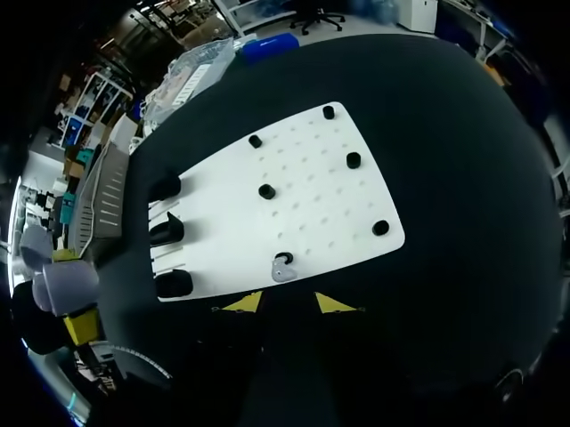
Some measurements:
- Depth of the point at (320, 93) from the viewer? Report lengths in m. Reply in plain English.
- Its depth is about 0.184 m.
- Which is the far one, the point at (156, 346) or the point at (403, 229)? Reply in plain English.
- The point at (156, 346) is farther.
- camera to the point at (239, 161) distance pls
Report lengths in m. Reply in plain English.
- About 0.188 m from the camera.
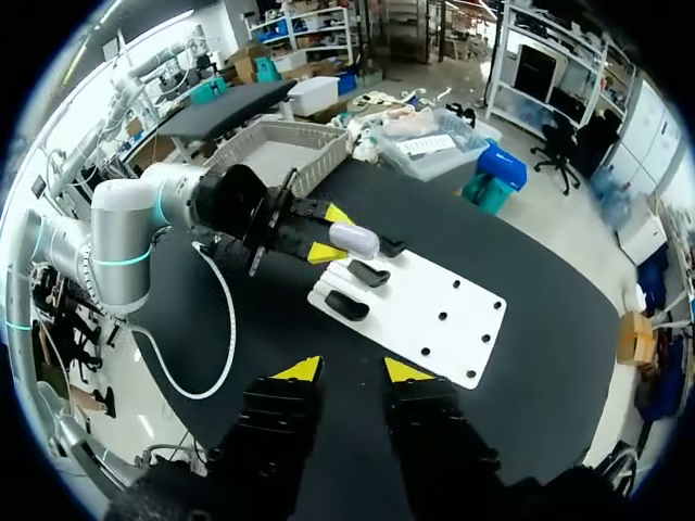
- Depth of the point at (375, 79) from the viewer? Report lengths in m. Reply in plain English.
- Its depth is about 2.509 m.
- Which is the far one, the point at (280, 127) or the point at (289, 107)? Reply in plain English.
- The point at (289, 107) is farther.
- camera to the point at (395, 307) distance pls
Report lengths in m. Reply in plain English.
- About 0.341 m from the camera.
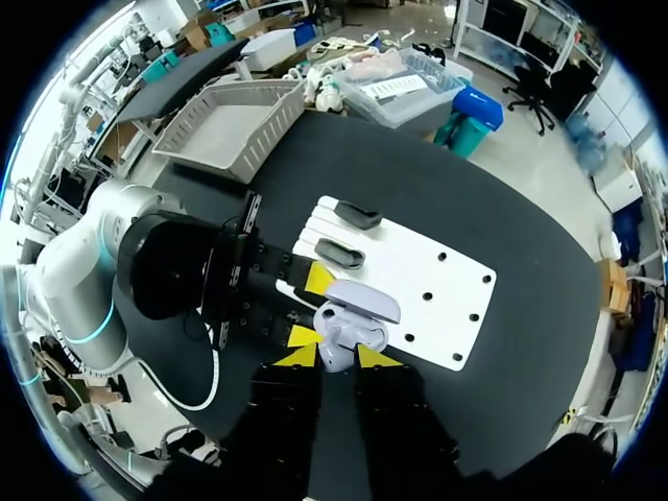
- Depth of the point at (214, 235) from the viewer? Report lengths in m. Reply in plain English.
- Its depth is about 0.147 m.
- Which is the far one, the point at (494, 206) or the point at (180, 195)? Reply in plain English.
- The point at (180, 195) is farther.
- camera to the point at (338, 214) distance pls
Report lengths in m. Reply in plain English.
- About 0.299 m from the camera.
